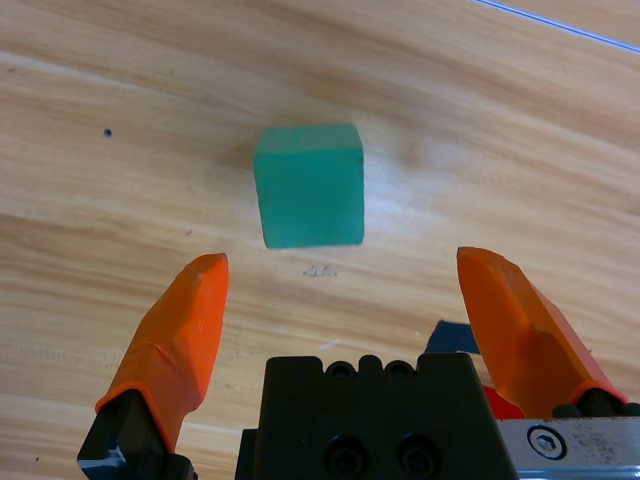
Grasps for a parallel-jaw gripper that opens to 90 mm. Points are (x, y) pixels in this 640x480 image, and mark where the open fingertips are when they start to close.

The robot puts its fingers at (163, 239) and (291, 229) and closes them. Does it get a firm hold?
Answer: No

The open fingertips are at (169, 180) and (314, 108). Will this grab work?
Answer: No

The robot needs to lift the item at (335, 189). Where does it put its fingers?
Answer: [[241, 181], [382, 170]]

